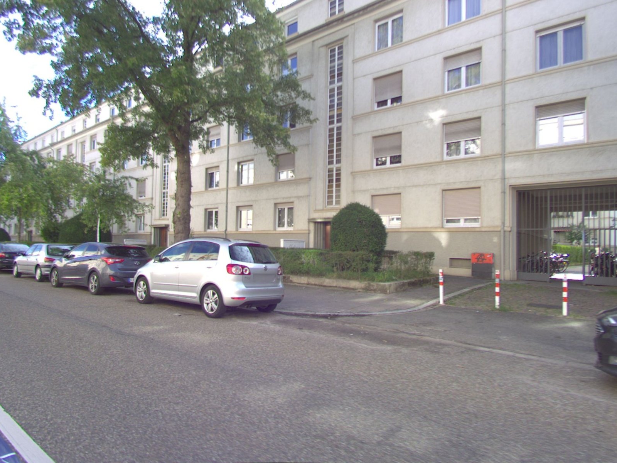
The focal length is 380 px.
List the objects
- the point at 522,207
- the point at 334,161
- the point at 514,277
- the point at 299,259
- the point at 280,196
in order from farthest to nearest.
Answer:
the point at 280,196
the point at 334,161
the point at 522,207
the point at 514,277
the point at 299,259

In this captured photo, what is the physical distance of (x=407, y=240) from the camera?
18826 mm

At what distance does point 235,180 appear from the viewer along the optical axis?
87.0 feet

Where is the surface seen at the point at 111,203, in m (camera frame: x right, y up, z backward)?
(-11.87, 1.61, -22.38)

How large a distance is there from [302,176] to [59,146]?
40314mm

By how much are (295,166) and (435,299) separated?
14270mm

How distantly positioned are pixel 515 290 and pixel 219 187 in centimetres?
2012

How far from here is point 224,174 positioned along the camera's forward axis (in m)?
27.3

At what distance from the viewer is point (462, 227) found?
56.7 feet

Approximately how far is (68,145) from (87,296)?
147 feet

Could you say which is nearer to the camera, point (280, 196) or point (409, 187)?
point (409, 187)

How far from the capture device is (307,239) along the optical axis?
73.6ft

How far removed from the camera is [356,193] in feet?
67.6

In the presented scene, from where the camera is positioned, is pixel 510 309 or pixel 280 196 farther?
pixel 280 196

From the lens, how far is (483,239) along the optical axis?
1680 centimetres

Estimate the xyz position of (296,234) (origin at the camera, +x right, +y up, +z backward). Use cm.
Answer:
(-76, -17, -2293)

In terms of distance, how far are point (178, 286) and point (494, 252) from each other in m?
13.2

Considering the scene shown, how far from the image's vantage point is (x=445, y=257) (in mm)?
17687

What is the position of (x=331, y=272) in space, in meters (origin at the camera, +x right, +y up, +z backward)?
(0.79, -1.38, -13.32)

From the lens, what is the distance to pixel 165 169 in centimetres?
3410

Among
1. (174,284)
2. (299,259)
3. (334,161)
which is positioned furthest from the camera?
(334,161)

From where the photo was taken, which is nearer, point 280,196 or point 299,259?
point 299,259

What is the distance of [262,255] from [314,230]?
14.5 m
